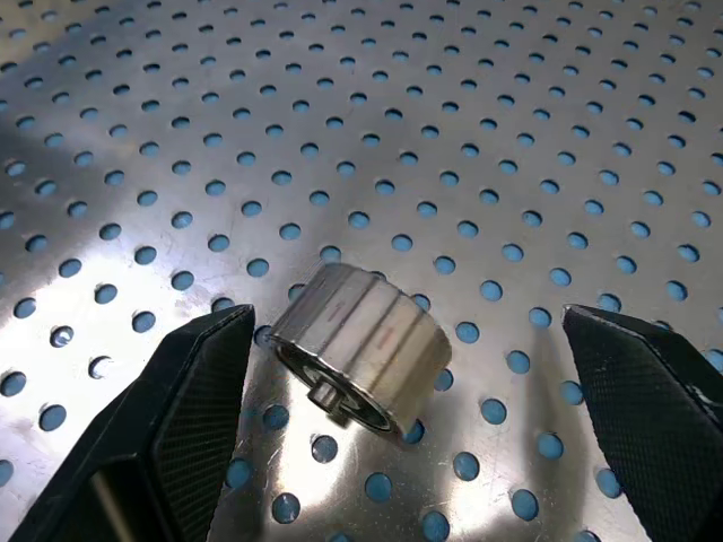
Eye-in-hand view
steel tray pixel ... (475, 124)
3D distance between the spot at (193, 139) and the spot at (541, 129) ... 12.4 cm
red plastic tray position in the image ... No red plastic tray in view
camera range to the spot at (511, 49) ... 18.1 cm
